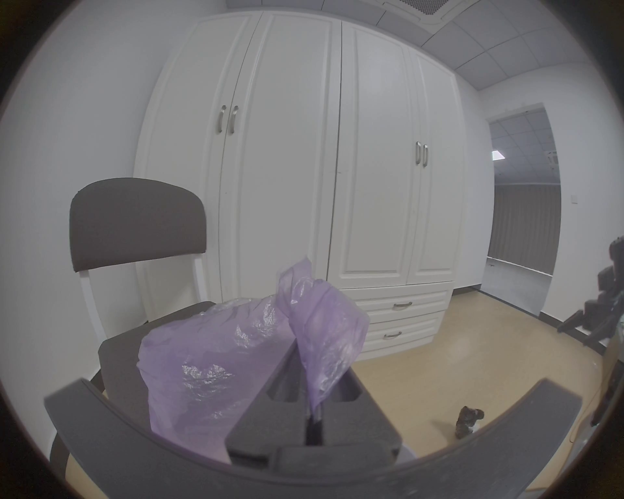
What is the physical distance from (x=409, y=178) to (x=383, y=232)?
0.266 m

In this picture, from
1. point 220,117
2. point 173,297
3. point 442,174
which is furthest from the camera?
point 442,174

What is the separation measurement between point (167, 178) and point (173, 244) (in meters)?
0.291

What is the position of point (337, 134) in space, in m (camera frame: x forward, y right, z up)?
(0.538, 0.092, 0.422)

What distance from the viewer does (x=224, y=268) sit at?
565 mm

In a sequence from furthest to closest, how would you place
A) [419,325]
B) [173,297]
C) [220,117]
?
[419,325]
[173,297]
[220,117]

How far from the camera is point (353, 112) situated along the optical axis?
0.528m

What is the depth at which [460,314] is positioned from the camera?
119.3 centimetres

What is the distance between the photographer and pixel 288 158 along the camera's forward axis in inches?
20.84

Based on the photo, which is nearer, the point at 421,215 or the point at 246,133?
the point at 246,133

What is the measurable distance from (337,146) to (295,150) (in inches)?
6.07

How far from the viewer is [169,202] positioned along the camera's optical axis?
36.2 cm

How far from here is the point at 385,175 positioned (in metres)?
0.602

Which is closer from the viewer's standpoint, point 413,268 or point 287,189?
point 287,189

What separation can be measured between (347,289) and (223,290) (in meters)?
0.483

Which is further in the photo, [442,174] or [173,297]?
[442,174]

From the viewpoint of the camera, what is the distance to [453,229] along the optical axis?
0.722 metres

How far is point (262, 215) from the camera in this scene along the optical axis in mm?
554

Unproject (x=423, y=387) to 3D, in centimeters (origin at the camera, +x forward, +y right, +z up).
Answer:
(56.8, 53.4, -65.7)

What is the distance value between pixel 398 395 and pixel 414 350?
0.379 meters

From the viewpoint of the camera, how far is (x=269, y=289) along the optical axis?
610mm

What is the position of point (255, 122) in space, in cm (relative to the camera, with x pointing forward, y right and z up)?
(48.2, -19.4, 44.2)

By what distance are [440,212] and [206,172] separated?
39.59 inches
